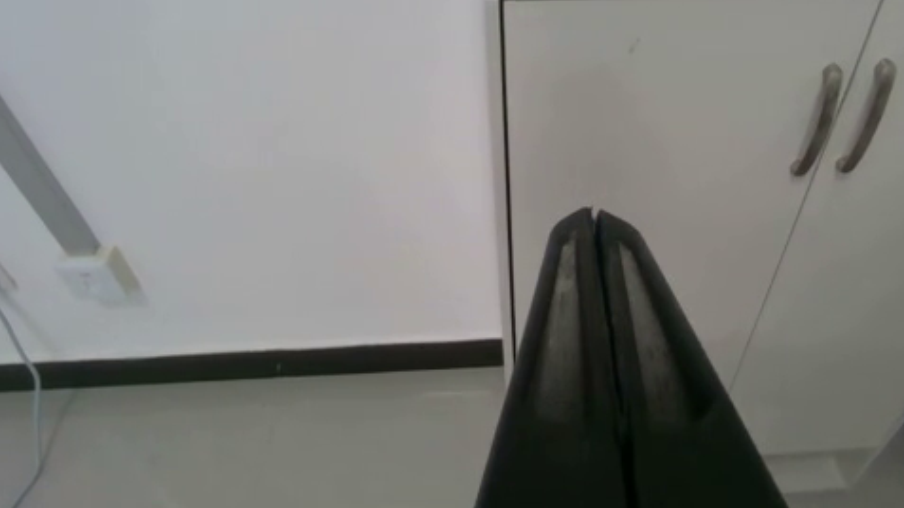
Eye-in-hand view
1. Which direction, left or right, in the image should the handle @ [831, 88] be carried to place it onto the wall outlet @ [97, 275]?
left
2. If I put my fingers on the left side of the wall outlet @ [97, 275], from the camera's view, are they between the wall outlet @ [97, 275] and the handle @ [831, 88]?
no
